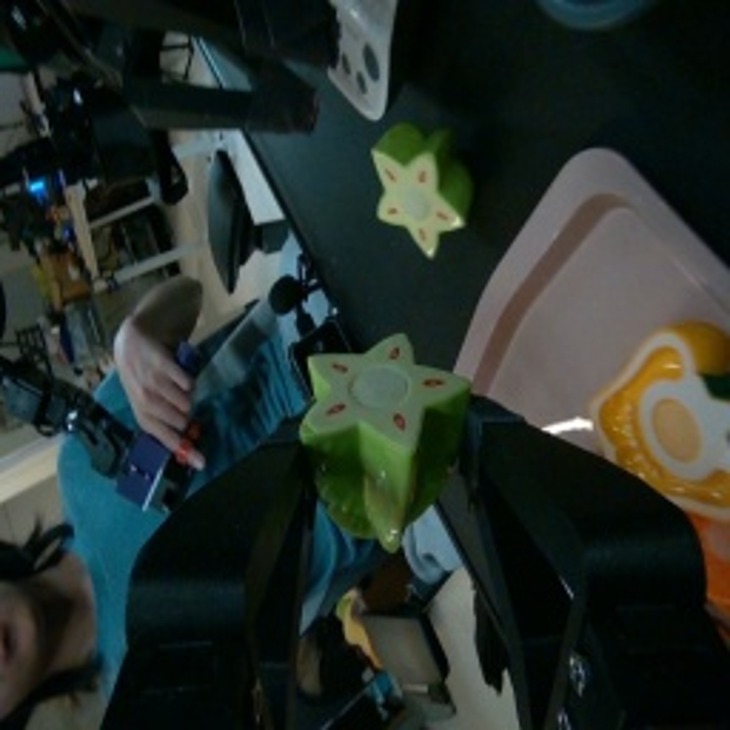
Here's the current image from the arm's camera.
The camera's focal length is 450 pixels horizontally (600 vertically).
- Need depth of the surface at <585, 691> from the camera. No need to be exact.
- ~7 centimeters
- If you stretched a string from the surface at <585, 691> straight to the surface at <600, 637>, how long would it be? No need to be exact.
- ~1 centimeter
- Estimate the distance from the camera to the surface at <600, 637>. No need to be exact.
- ~7 centimeters
